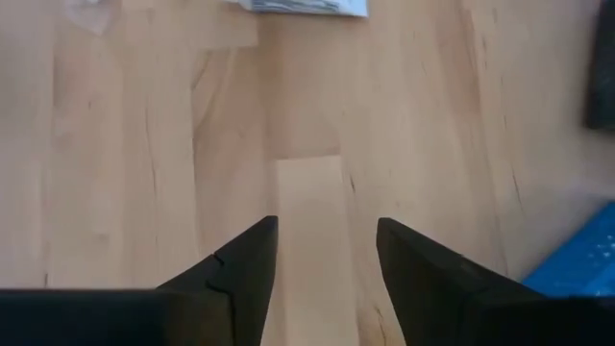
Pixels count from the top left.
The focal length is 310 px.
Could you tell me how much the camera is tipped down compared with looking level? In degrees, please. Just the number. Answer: 82
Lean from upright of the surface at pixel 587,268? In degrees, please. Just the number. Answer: 11
